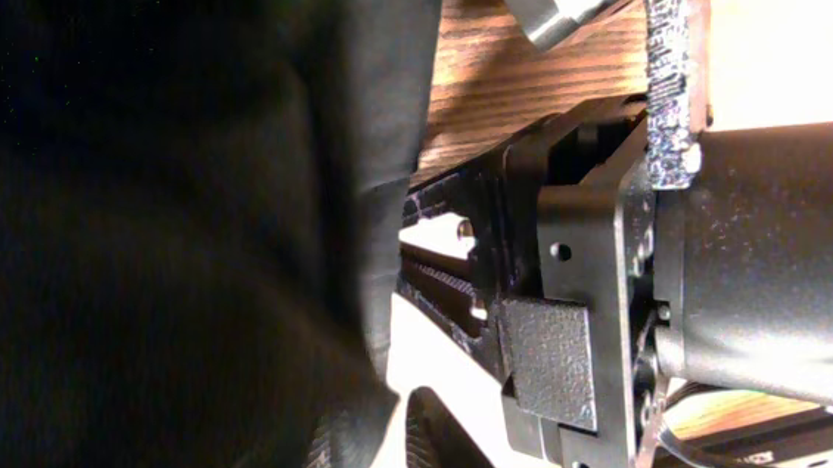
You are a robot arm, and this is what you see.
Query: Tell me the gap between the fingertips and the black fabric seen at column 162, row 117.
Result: The black fabric seen at column 162, row 117 is 3.9 in away.
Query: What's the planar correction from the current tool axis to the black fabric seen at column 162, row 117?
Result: It's 2.3 in left and 1.7 in up in the gripper's frame.
